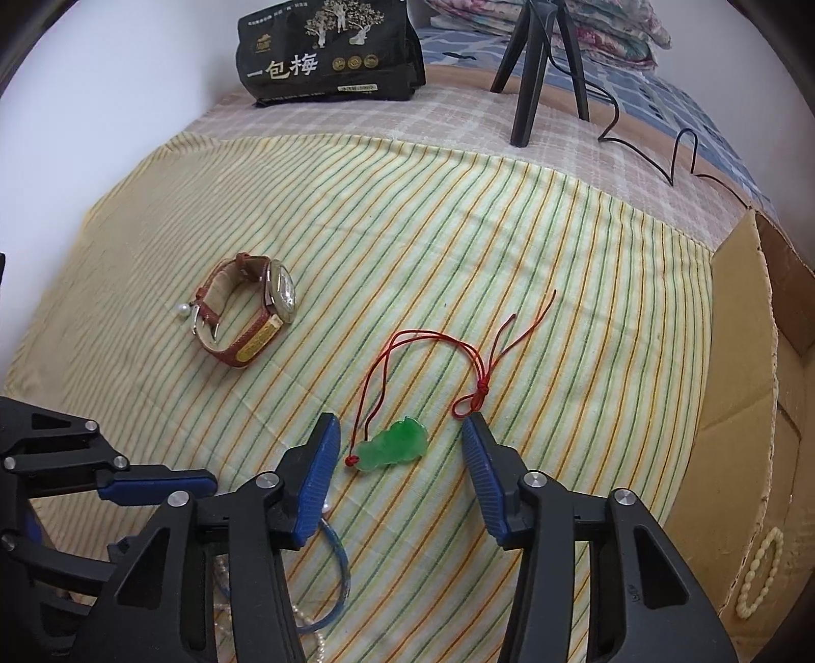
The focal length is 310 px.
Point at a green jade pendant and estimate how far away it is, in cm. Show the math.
Position in the image: (392, 444)
Edge pixels: (380, 431), (398, 464)
Size in the image = √((398 - 380)² + (464 - 431)²) = 38 px
Real size ≈ 1.5 cm
Distance from the camera = focal length × real size / size in the image = 310 × 1.5 / 38 = 12.2 cm
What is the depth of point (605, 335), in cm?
12.9
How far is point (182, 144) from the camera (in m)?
0.275
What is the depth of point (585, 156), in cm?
20.0
